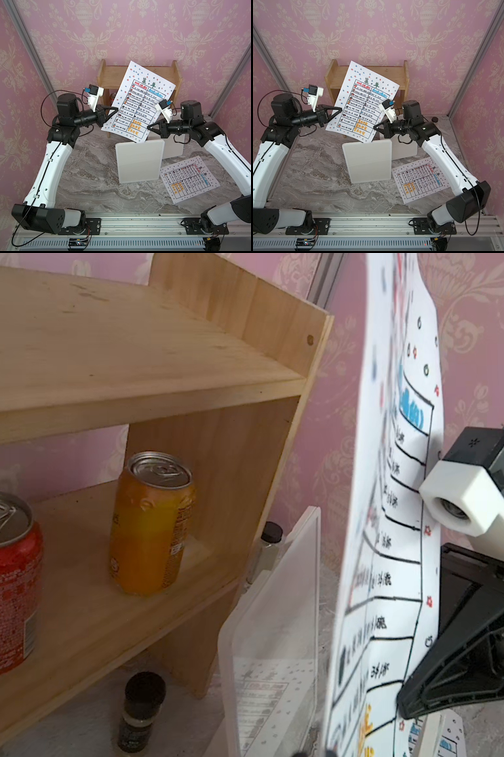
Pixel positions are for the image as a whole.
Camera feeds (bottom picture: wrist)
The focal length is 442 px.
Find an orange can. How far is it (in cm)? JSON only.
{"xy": [149, 522], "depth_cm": 36.4}
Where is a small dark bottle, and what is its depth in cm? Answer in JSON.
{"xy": [139, 709], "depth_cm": 46.2}
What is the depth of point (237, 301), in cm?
39.1
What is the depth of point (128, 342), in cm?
29.5
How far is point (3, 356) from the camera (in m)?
0.221
